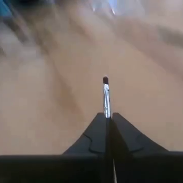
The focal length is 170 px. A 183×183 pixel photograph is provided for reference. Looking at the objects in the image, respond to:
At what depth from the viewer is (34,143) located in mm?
184

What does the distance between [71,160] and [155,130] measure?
5.62 inches

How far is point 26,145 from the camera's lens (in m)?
0.184

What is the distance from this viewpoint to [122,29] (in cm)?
33.9

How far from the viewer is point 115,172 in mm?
83

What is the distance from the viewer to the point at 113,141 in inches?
3.32

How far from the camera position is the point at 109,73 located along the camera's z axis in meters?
0.242

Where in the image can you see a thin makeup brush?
[106, 96]

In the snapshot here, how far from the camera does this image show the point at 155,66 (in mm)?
228

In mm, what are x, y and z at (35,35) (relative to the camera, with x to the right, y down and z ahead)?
(-153, -151, 447)

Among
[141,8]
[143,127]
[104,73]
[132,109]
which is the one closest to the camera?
[143,127]

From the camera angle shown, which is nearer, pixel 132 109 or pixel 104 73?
pixel 132 109

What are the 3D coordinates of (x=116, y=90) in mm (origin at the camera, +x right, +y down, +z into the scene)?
(32, -1, 212)

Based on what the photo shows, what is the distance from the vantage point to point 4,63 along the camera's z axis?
367mm

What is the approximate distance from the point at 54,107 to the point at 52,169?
189mm

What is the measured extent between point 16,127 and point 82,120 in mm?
88

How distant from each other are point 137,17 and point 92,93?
9.39 inches

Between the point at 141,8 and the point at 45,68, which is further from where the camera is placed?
the point at 141,8
